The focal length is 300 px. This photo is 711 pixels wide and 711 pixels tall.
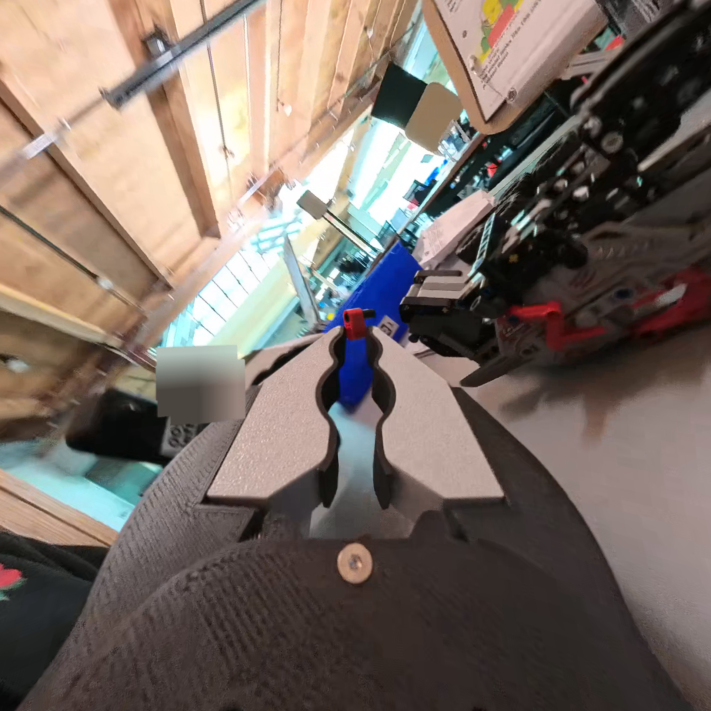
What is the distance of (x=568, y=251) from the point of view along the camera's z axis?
0.119 metres

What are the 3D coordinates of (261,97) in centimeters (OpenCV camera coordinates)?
(-124.0, -339.3, 392.5)

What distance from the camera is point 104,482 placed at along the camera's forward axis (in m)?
4.377

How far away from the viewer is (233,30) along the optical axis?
10.380 feet

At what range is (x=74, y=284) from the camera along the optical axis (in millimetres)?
3506

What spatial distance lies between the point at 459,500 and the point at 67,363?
5847 mm

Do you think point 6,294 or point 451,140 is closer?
point 451,140

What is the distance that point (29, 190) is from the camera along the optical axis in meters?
2.516

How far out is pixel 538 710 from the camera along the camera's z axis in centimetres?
3.7

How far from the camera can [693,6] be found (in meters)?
0.079

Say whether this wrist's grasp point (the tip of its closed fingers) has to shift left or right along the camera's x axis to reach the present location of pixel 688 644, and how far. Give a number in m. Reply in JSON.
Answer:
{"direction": "right", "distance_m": 0.084}

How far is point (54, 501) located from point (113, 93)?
2.889 meters

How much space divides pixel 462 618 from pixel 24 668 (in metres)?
0.282

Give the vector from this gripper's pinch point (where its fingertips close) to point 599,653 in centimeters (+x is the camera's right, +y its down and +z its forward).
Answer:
(3.3, 5.5, -11.2)

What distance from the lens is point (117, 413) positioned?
0.205m

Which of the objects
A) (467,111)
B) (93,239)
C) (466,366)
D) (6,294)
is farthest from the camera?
(93,239)

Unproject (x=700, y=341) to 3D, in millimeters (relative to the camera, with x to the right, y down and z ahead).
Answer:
(135, -5, 117)

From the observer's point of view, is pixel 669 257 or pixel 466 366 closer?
pixel 669 257

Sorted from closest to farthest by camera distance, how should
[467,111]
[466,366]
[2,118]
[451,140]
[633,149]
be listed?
[633,149]
[466,366]
[467,111]
[451,140]
[2,118]

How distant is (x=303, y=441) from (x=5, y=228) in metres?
4.026

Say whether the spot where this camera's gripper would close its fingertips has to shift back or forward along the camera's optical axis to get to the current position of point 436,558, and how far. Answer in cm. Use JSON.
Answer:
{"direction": "back", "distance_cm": 10.2}

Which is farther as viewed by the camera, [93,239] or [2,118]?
[93,239]

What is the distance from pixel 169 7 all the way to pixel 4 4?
981 mm

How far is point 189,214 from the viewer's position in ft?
14.839

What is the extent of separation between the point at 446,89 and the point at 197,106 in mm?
3277

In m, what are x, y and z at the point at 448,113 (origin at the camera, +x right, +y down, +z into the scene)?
(0.517, -1.345, 1.655)

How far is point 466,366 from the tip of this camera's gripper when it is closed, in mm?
147
